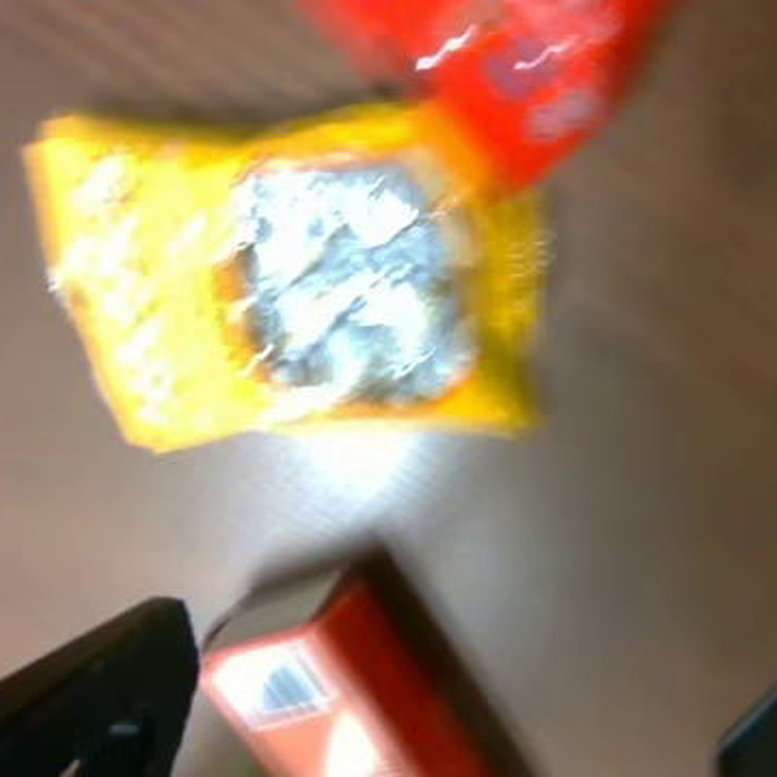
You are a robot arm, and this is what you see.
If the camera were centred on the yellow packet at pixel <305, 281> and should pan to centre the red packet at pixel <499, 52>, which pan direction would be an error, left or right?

left

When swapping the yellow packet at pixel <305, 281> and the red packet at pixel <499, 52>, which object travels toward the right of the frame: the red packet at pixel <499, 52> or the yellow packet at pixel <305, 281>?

the yellow packet

